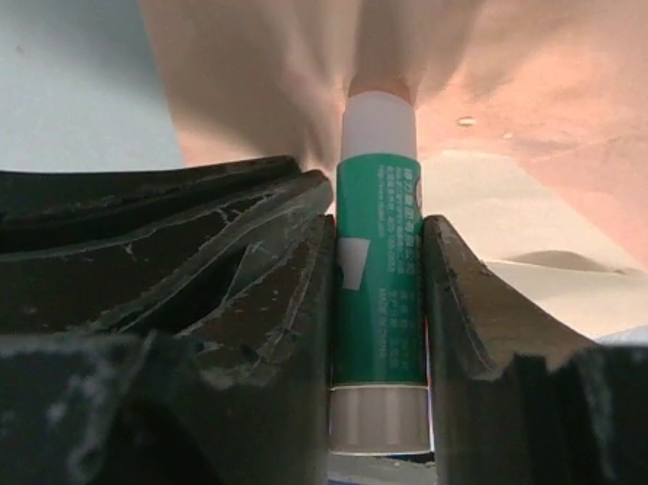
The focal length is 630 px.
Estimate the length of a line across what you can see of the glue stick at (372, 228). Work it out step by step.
Actual size ≈ 7.6 cm
Endpoints: (368, 92), (380, 453)
Apparent size = √((380 - 368)² + (453 - 92)²) = 361 px
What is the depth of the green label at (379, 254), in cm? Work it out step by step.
Actual size ≈ 4.7 cm
Endpoints: (379, 155), (379, 382)
Apparent size = 382 - 155 = 227 px
Depth = focal length · actual size / apparent size = 630 · 4.7 / 227 = 13.0 cm
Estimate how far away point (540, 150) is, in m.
0.158
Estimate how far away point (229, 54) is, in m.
0.145
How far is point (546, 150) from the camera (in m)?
0.158
